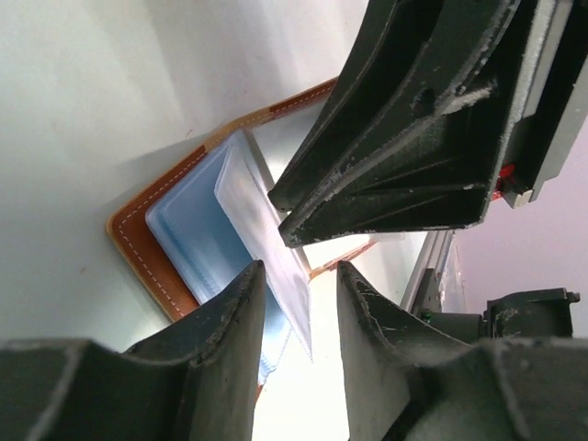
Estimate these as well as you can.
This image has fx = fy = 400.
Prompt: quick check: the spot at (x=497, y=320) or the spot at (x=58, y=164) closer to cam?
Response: the spot at (x=58, y=164)

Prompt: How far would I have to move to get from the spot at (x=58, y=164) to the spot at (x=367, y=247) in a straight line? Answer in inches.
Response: around 9.8in

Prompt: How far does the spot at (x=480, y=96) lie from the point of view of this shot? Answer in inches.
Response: around 4.4in

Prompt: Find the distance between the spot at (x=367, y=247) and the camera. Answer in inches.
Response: around 12.8in

